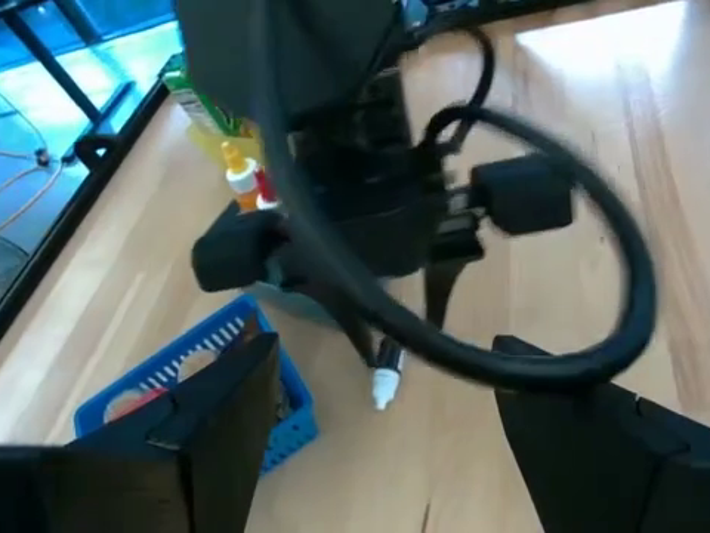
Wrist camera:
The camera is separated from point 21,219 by 252.8 cm.
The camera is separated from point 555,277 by 35.2 cm.
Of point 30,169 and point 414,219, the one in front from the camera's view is point 414,219.
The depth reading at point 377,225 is 17.8 cm.
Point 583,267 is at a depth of 35.0 cm.
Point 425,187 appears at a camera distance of 18.2 cm.
